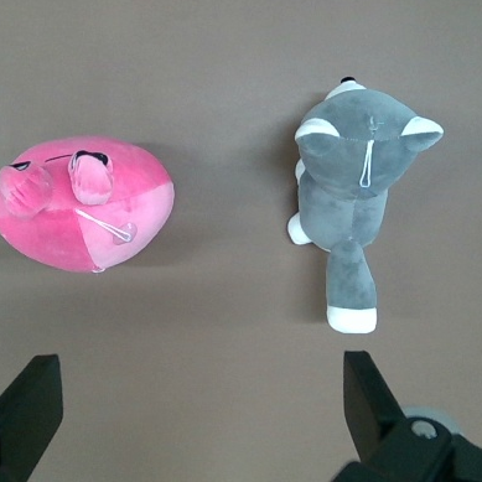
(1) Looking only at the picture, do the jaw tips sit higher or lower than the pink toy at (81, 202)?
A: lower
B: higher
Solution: A
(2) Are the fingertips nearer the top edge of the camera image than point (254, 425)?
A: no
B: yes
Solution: B
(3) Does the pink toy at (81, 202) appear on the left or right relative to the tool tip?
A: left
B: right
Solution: A
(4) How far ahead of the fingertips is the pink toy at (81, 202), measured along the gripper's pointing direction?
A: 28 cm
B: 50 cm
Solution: A
